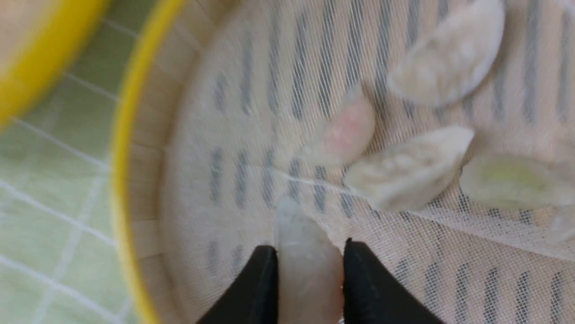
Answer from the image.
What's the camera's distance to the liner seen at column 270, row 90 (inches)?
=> Approximately 7.9 inches
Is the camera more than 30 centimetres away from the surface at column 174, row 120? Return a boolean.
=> False
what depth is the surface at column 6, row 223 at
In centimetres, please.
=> Approximately 26.1 centimetres
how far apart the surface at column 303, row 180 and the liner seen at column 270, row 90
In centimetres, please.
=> Approximately 4.7 centimetres
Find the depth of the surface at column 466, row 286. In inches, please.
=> Approximately 7.6 inches
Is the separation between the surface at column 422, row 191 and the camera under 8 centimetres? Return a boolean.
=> False
